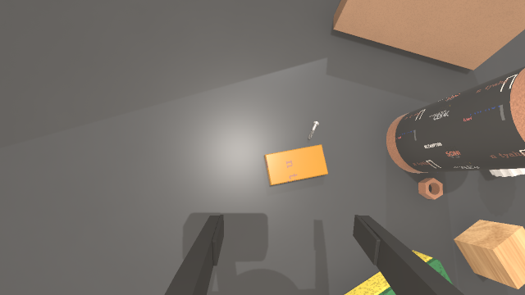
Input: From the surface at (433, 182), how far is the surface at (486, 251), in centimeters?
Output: 7.2 cm
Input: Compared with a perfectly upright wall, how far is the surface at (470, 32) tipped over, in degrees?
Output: 21°
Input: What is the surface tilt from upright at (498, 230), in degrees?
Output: 0°
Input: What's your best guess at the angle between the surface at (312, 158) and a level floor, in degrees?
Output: 0°
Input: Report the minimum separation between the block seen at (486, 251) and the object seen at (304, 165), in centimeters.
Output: 15.5 cm
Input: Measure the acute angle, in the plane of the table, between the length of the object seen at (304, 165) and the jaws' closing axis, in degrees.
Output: 11°
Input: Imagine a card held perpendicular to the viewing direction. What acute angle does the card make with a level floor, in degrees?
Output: 10°
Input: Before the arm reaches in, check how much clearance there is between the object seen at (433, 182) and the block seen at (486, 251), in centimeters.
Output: 4.9 cm
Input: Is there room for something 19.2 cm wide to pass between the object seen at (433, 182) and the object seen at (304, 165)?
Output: no
